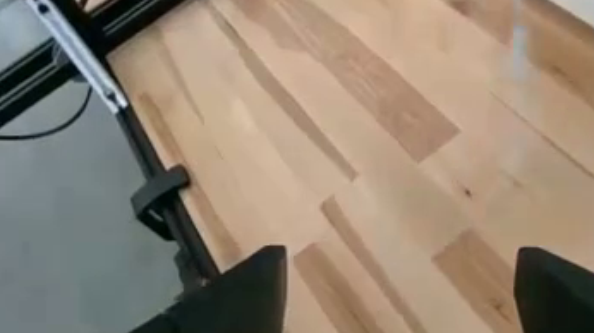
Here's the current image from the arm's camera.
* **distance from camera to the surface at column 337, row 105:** 52.8 centimeters.
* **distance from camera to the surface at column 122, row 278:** 165.9 centimeters.
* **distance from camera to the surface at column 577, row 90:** 43.8 centimeters.
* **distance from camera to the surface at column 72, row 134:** 211.3 centimeters.
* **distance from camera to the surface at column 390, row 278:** 41.3 centimeters.
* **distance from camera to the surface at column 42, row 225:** 191.4 centimeters.
